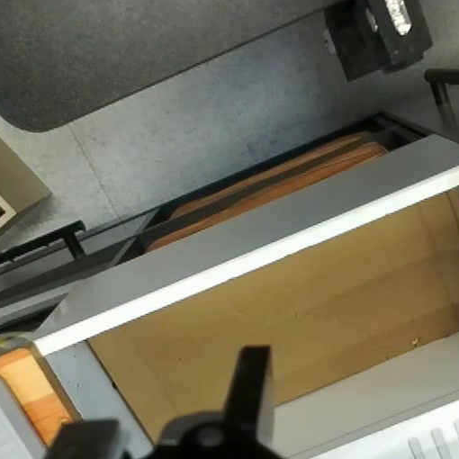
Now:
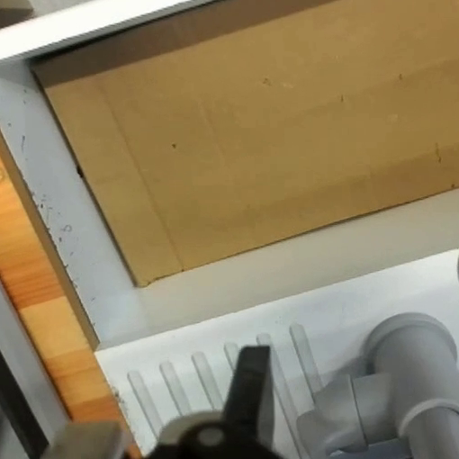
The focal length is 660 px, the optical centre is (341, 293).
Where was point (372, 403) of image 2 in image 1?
out of view
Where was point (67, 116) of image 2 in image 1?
[106, 356]
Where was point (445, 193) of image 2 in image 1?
[381, 364]
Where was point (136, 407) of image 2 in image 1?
out of view
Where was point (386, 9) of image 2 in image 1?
[319, 255]
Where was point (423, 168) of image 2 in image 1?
[362, 350]
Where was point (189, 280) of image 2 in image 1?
hidden
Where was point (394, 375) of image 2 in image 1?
out of view
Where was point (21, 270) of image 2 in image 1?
out of view
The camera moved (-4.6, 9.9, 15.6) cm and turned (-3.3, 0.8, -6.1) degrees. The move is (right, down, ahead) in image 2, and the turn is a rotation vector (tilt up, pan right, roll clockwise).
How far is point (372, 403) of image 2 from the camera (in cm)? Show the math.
Match in image 1: out of view, so can't triangulate
Estimated depth: about 30.6 cm
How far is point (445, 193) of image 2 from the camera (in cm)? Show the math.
Match in image 1: (381, 364)
Lens distortion: small
Without the rotation = (381, 364) rotated by (3.3, -0.8, 6.1) degrees = (366, 329)
Shift in y = 329 - 193 = 136 px
Pixels from centre = 329 - 293 = 36 px
Depth = (focal length * move down - pixels from centre * move ahead) / shift = (660 * 9.9 - 36 * 15.6) / 136 = (6534 - 561.6) / 136 = 5972.4 / 136 = 43.9 cm
